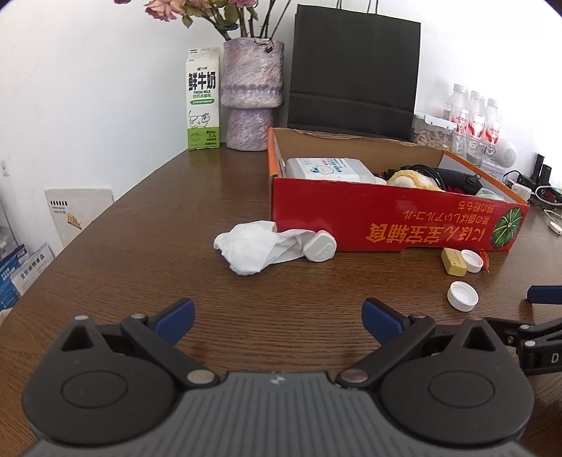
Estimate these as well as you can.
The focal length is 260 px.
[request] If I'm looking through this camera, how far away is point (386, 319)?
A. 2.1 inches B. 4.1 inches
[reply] B
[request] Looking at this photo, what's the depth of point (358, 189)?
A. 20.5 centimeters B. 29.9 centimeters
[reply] A
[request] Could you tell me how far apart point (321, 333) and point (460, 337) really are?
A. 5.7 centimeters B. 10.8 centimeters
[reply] B
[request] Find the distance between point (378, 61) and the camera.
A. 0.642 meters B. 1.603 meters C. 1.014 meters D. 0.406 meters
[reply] D
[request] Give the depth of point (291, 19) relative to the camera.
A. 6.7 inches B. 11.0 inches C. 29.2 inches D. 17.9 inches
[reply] D
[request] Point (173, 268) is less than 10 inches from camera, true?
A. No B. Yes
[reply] B
